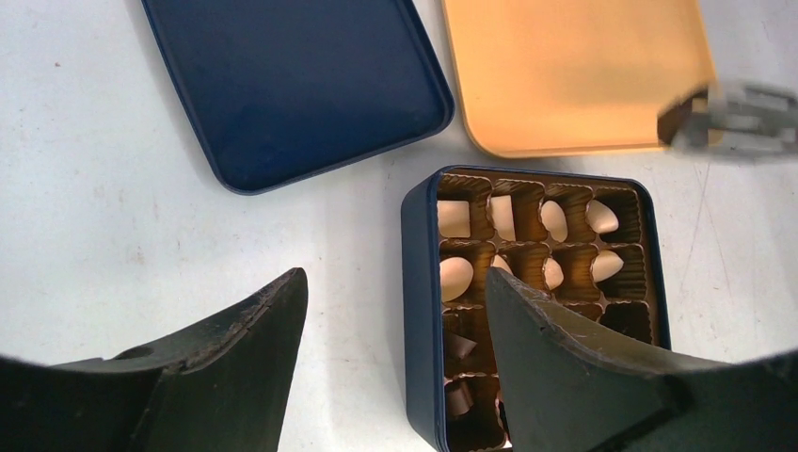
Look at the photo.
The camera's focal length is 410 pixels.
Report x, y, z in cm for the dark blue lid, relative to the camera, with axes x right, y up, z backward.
-6.8, 10.8, -29.6
